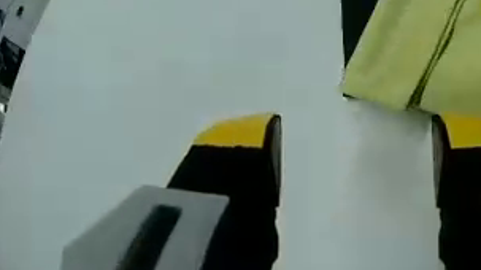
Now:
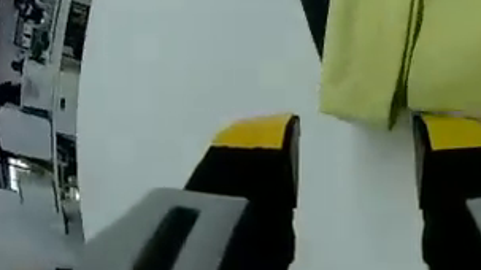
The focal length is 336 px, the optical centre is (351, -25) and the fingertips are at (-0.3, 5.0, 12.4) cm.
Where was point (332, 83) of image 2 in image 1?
[360, 72]
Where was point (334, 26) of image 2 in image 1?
[373, 27]
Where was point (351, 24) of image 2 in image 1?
[389, 29]
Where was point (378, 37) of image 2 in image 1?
[410, 45]
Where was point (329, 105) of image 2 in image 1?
[353, 89]
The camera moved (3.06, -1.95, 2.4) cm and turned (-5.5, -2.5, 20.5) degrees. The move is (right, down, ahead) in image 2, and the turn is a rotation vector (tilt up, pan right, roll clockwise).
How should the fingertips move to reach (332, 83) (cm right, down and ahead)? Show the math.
Match in image 1: (360, 72)
Lens distortion: small
Without the rotation = (360, 72) rotated by (5.5, 2.5, -20.5) degrees = (401, 27)
Parallax in x = 401 - 332 = 69 px
Pixels from centre = 401 - 351 = 50 px
Depth = (focal length × move right - pixels from centre × move ahead) / parallax = (336 × 3.06 - 50 × 2.4) / 69 = (1028.16 - 120) / 69 = 908.16 / 69 = 13.2 cm
Right of the camera ≈ -0.8 cm
Down from the camera ≈ 4.4 cm
Offset = (right, down, depth) - fingertips = (-0.8, 4.4, 13.2) - (-0.3, 5.0, 12.4) = (-0.5, -0.6, 0.8) cm
Between the fingers? maybe
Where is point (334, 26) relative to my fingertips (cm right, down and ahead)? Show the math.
Match in image 1: (373, 27)
Lens distortion: small
Without the rotation = (373, 27) rotated by (5.5, 2.5, -20.5) degrees = (398, -18)
Parallax in x = 398 - 334 = 64 px
Pixels from centre = 398 - 351 = 47 px
Depth = (focal length × move right - pixels from centre × move ahead) / parallax = (336 × 3.06 - 47 × 2.4) / 64 = (1028.16 - 112.8) / 64 = 915.36 / 64 = 14.3 cm
Right of the camera = (x - centre x) × depth / focal length = (334 - 351) × 14.3 / 336 = -0.7 cm
Down from the camera = (y - centre y) × depth / focal length = (26 - (-25)) × 14.3 / 336 = 2.2 cm
Offset = (right, down, depth) - fingertips = (-0.7, 2.2, 14.3) - (-0.3, 5.0, 12.4) = (-0.4, -2.8, 1.9) cm
Between the fingers? no
